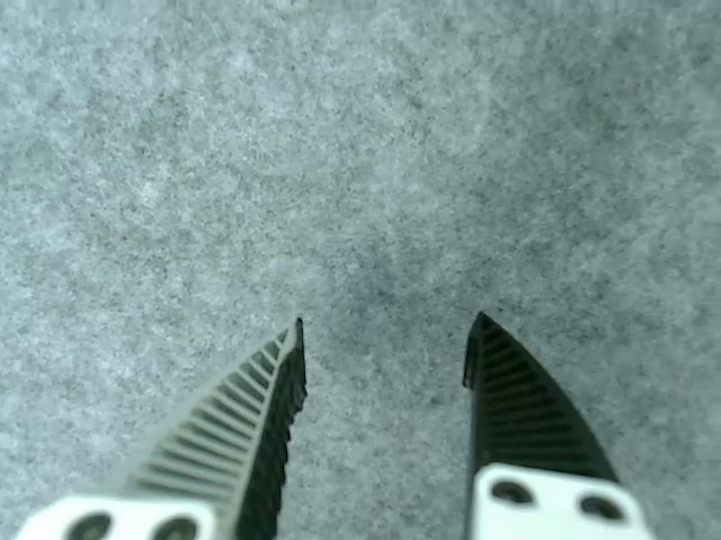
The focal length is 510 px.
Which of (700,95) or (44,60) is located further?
(700,95)

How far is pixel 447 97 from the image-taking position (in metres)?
0.14

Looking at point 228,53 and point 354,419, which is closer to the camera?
point 228,53

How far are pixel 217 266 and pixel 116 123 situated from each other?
4.7cm

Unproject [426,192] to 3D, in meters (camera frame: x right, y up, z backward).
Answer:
(0.019, 0.023, -0.147)

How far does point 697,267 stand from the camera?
164mm

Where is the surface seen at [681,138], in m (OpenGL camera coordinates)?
(0.098, 0.041, -0.156)

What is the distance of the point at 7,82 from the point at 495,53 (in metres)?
0.13

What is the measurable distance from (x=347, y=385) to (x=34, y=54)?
0.414ft

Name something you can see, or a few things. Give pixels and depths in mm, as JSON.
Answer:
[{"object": "grey carpet", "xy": [339, 135], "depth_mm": 142}]

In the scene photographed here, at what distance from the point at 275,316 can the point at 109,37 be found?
8.7cm

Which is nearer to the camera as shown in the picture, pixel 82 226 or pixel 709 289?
pixel 82 226

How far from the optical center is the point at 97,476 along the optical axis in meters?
0.16

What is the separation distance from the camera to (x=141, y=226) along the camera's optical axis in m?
0.14

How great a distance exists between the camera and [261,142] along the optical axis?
0.461ft

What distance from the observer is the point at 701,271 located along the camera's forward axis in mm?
165

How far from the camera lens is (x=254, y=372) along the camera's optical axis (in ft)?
0.35

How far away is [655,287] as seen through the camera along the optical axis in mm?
163
